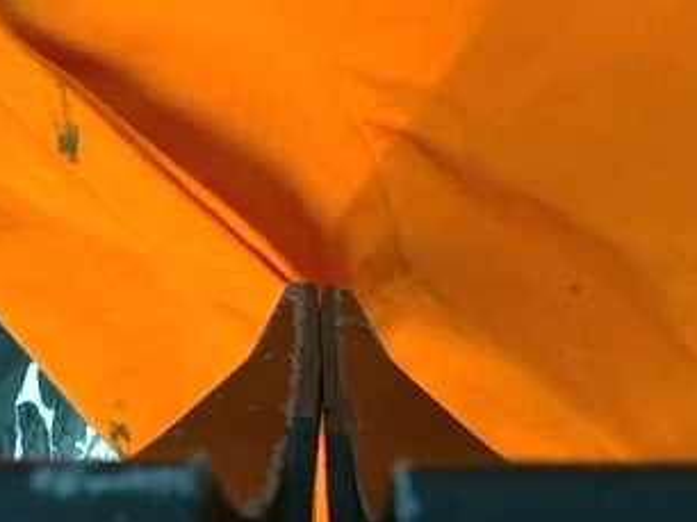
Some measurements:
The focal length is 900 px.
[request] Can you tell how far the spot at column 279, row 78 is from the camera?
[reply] 17.0 cm
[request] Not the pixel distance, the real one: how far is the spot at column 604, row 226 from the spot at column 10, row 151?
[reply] 12.8 cm
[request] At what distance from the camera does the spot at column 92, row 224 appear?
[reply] 19.8 cm
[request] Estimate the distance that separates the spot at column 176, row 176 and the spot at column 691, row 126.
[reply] 9.5 cm
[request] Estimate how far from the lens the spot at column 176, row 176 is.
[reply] 17.6 cm
